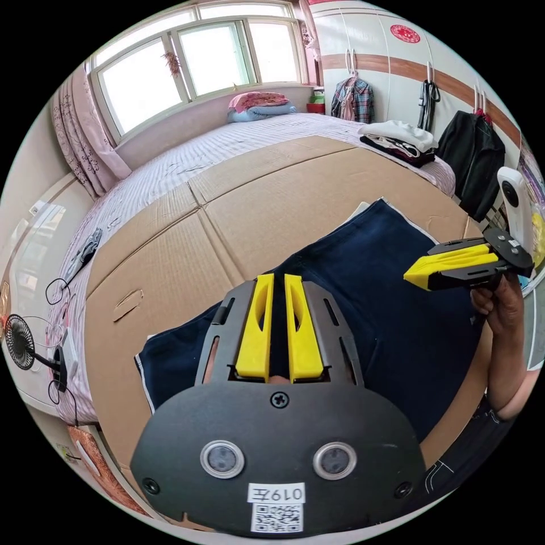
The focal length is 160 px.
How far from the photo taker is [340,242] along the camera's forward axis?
13.00 inches

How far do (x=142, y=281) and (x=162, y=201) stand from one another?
50.5 centimetres

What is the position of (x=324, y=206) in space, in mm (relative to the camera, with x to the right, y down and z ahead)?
(146, -210, 447)

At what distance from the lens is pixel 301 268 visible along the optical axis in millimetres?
305

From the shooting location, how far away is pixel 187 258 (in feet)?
1.379

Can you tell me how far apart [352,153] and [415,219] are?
0.563 metres

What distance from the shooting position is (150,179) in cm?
109.4

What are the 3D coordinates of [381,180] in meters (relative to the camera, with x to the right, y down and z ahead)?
(0.432, -0.391, 0.502)

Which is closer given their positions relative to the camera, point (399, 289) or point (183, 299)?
point (399, 289)

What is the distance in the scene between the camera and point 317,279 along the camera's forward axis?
0.291m

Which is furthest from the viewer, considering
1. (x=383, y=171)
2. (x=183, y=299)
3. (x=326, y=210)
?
(x=383, y=171)

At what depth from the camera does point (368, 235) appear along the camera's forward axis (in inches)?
13.13

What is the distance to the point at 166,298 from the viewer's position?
36.3 centimetres

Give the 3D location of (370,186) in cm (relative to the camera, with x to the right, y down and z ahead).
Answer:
(35.6, -33.8, 48.5)

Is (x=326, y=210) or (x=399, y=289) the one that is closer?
(x=399, y=289)

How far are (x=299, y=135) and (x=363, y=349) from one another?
146.8 centimetres

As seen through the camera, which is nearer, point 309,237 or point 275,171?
point 309,237

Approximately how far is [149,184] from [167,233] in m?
1.106

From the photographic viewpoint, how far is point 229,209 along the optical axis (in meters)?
0.504

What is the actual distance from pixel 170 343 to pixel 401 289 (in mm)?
478

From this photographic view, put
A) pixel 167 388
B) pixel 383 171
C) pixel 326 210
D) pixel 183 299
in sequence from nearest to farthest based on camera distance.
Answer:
pixel 167 388
pixel 183 299
pixel 326 210
pixel 383 171

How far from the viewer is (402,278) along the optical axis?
0.910ft

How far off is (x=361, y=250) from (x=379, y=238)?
66 mm
